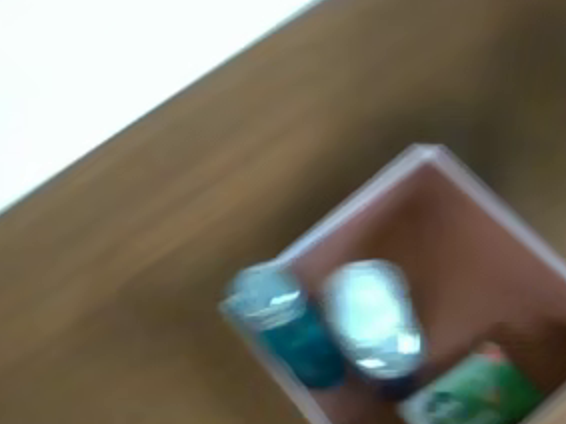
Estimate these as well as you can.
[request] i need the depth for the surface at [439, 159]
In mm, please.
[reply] 488 millimetres
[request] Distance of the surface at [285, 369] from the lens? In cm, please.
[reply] 42 centimetres
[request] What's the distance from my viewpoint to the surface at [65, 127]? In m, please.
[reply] 0.62 metres
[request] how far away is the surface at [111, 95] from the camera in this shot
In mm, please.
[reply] 630 millimetres
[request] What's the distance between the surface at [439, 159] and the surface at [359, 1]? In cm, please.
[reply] 26 centimetres
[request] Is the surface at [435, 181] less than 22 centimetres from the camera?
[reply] no
